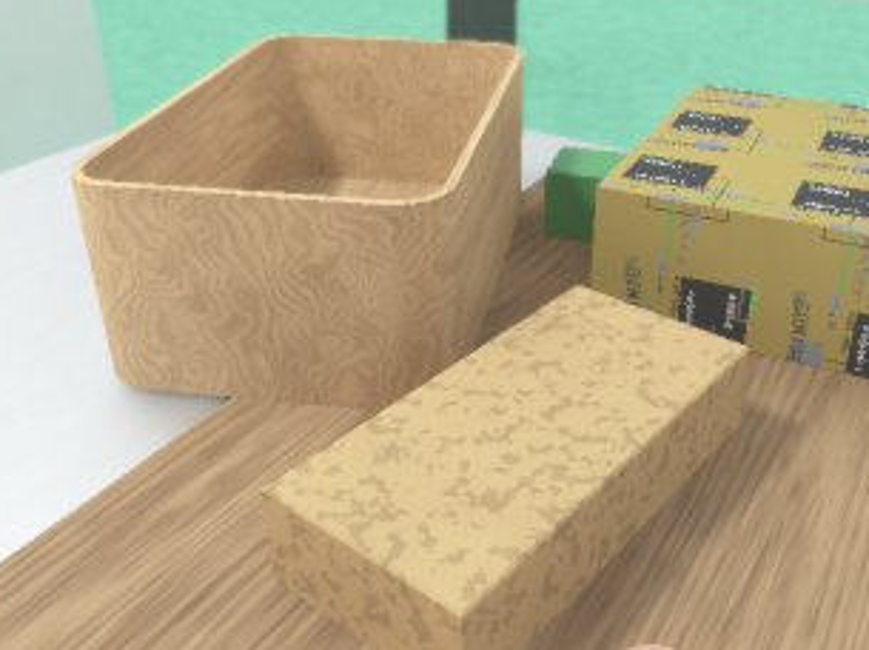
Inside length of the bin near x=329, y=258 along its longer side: 167 millimetres
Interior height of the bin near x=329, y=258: 65 millimetres
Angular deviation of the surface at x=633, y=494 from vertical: 0°
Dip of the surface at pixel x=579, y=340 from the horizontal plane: 0°
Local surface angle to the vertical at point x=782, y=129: 90°
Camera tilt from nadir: 59°
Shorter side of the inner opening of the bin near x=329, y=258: 107 millimetres
